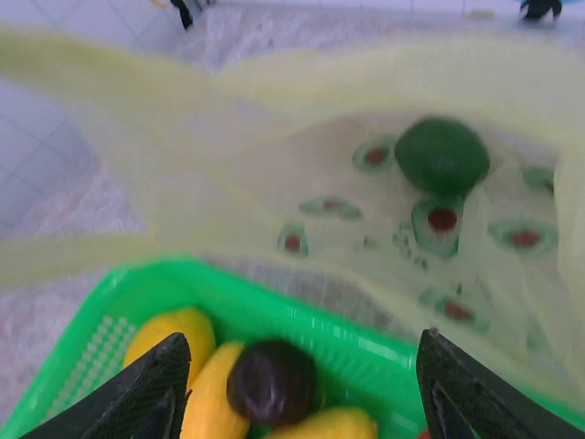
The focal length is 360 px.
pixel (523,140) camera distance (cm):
31
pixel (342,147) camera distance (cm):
38
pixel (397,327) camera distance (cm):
29
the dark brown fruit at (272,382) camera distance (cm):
23
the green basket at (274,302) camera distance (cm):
23
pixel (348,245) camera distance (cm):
32
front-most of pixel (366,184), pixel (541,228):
pixel (541,228)
